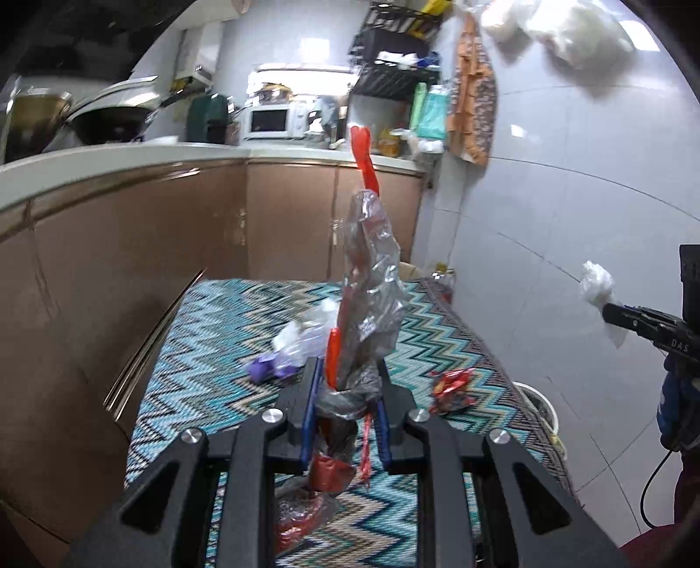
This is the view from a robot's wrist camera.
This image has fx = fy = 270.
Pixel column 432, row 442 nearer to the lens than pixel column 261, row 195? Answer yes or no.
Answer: yes
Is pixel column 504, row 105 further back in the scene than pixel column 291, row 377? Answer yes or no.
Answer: yes
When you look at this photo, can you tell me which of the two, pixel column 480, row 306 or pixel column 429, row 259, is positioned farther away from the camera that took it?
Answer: pixel column 429, row 259
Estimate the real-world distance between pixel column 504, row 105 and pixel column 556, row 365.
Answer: roughly 99.7 cm
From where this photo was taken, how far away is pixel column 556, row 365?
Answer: roughly 60.5 cm
